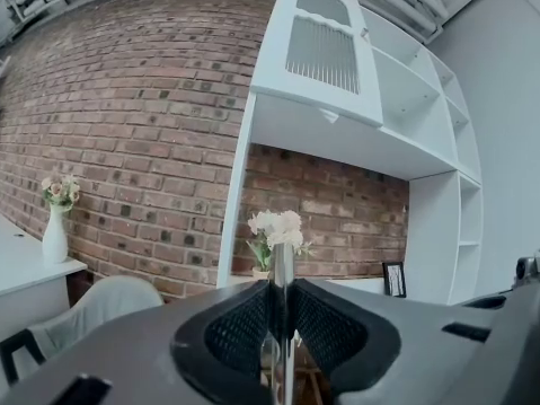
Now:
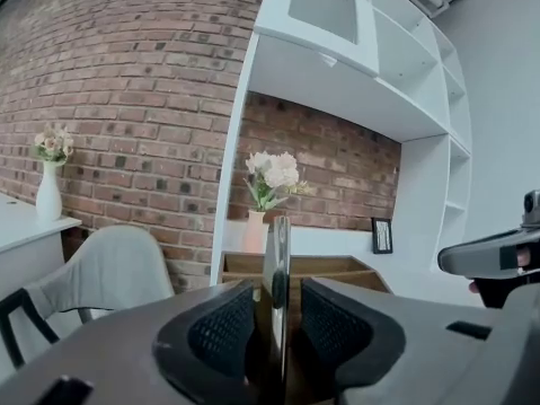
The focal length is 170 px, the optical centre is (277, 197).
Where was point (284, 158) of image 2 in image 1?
[288, 217]
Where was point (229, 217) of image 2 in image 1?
[233, 270]
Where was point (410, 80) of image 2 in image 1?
[414, 115]
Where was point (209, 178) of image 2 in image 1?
[213, 231]
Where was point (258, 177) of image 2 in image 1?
[262, 237]
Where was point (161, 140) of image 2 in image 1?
[166, 191]
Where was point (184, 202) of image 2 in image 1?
[188, 254]
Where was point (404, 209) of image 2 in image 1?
[416, 250]
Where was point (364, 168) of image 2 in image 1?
[372, 211]
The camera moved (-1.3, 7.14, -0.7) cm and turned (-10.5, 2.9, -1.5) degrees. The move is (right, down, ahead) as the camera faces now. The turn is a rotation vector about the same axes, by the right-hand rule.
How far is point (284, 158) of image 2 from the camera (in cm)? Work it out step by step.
In image 1: (288, 217)
Lens distortion: small
With the camera's turn undone = (288, 217) rotated by (10.5, -2.9, 1.5) degrees = (279, 186)
Parallax in y = 186 − 158 = 28 px
Pixels from centre = 186 − 197 = -11 px
Depth = (focal length × move down − pixels from centre × move ahead) ÷ parallax = (170 × 7.14 − (-11) × (-0.7)) ÷ 28 = (1213.8 − 7.7) ÷ 28 = 1206.1 ÷ 28 = 43.1 cm
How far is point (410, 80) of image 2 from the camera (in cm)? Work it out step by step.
In image 1: (414, 115)
Lens distortion: too large to triangulate
Depth by eye ≈ 56.9 cm
